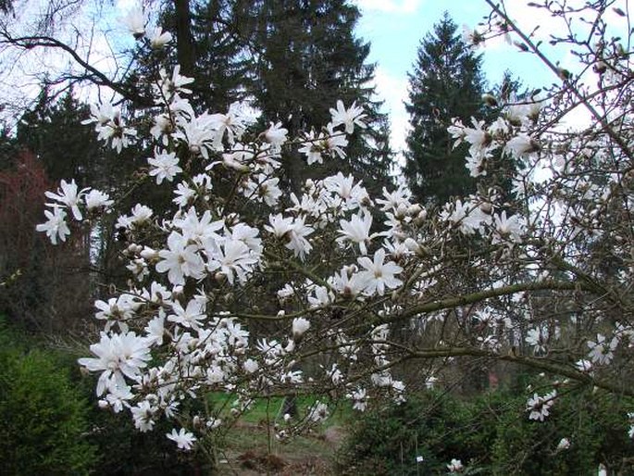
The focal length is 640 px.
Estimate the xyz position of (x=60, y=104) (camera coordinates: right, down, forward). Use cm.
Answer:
(-362, -189, 907)

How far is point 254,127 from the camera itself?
3189 millimetres

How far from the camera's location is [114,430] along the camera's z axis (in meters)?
5.93

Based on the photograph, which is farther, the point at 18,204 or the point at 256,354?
the point at 18,204

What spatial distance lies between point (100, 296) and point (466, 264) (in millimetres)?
8701

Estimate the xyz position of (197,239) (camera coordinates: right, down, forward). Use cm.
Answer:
(-27, 0, 146)

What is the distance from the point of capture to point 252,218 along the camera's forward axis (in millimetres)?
2525

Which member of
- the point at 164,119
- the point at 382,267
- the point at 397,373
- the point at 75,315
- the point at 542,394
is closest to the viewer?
the point at 382,267

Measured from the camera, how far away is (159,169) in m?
2.05

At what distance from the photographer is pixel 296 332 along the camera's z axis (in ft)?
5.90

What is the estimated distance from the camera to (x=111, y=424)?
5.95 m

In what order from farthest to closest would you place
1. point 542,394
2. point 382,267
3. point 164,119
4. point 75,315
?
1. point 75,315
2. point 542,394
3. point 164,119
4. point 382,267

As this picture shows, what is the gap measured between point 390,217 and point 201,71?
7.41 m

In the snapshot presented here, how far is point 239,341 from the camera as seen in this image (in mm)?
2973

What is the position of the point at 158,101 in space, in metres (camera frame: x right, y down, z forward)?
(-0.63, -0.54, 2.55)

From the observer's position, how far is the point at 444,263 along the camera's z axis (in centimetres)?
231

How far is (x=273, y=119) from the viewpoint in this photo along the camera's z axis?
10.9 metres

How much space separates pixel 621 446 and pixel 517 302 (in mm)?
3949

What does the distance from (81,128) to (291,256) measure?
8035 mm

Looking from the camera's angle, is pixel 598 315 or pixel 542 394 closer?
pixel 598 315

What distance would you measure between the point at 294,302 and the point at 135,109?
6.48 m

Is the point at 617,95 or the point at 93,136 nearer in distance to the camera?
the point at 617,95

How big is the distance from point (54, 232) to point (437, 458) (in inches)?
196
